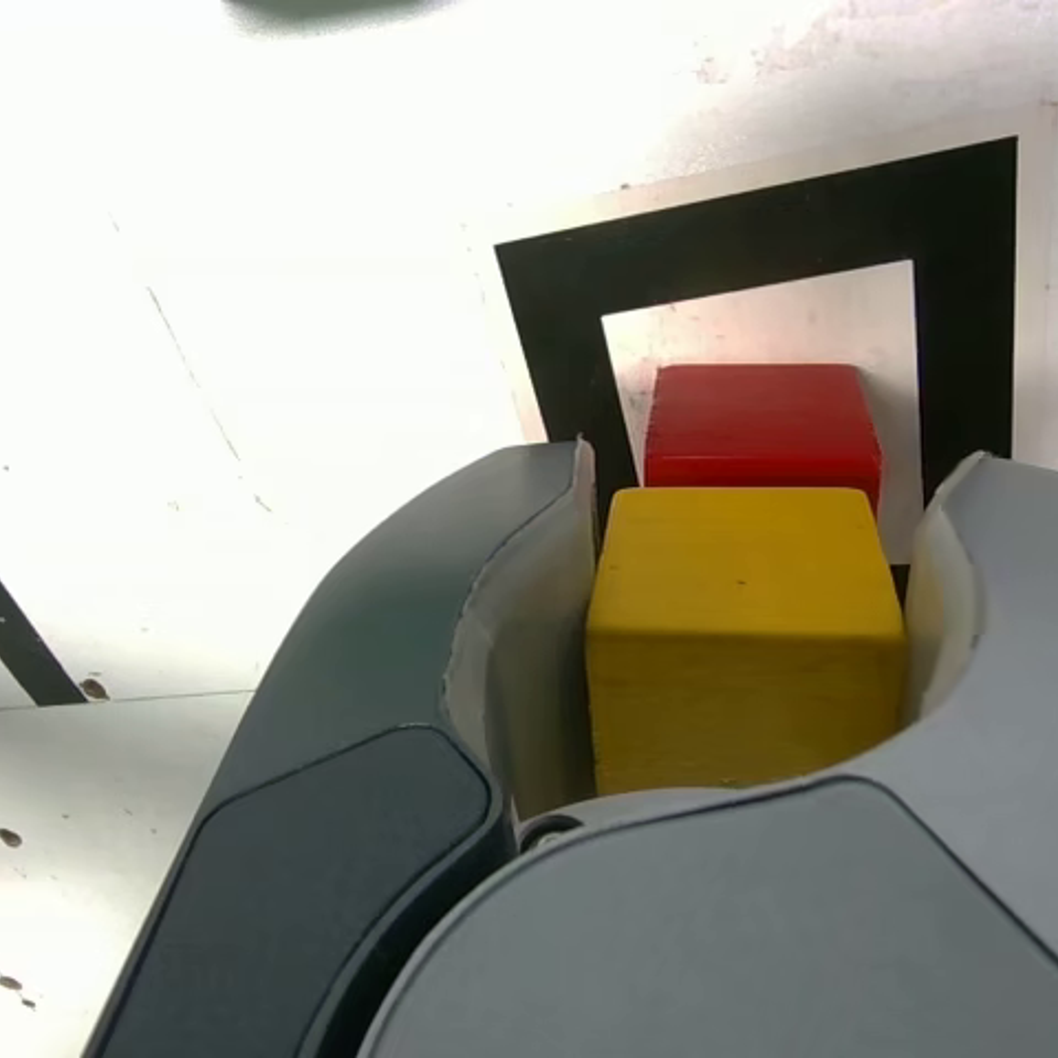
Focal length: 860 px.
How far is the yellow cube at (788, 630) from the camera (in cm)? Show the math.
True size ≈ 3.9 cm
Edge pixels: (587, 644), (900, 623)
Size in pixels = sqrt((900 - 587)^2 + (644 - 623)^2) = 314 px
Distance from the camera = focal length * true size / size in pixels = 860 * 3.9 / 314 = 10.7 cm
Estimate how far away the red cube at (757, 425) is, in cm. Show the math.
True size ≈ 4.0 cm
Edge pixels: (652, 415), (875, 438)
Size in pixels = sqrt((875 - 652)^2 + (438 - 415)^2) = 224 px
Distance from the camera = focal length * true size / size in pixels = 860 * 4.0 / 224 = 15.4 cm
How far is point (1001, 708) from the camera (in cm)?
6.5
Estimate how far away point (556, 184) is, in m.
0.165
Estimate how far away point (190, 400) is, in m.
0.203
